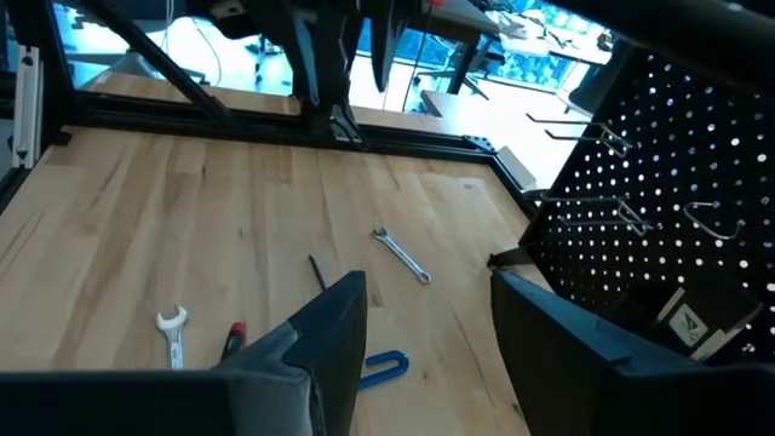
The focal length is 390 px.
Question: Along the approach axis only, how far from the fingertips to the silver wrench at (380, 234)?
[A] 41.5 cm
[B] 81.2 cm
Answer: A

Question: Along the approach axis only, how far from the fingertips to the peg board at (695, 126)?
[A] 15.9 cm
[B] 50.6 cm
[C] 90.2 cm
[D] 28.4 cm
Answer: D

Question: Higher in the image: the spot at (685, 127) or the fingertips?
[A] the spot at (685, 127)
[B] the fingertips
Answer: A

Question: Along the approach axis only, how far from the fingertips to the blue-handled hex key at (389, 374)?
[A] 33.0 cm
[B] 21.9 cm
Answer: B

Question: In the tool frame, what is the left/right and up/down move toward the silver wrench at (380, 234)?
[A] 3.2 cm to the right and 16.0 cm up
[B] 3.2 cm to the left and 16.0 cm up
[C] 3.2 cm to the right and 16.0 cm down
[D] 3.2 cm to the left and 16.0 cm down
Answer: D

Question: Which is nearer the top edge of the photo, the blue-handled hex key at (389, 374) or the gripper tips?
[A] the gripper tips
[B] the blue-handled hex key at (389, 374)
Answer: A

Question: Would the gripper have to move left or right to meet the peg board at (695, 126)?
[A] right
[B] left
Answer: A

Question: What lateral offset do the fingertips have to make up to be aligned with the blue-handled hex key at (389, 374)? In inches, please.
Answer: 0.7 in to the left

